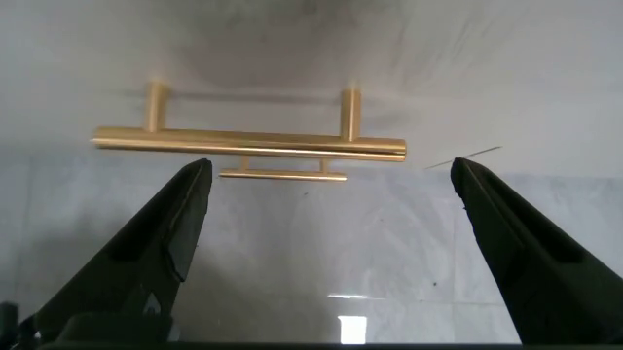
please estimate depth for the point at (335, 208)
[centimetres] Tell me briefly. About 55.5 cm.
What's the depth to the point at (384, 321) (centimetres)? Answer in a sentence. That's 53.1 cm.
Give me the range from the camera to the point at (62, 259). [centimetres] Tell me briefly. Close to 56.2 cm.
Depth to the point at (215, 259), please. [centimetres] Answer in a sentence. That's 55.6 cm.
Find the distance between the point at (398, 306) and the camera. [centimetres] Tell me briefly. 53.2 cm.
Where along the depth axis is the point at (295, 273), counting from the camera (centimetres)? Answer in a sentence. It's roughly 54.9 cm from the lens.
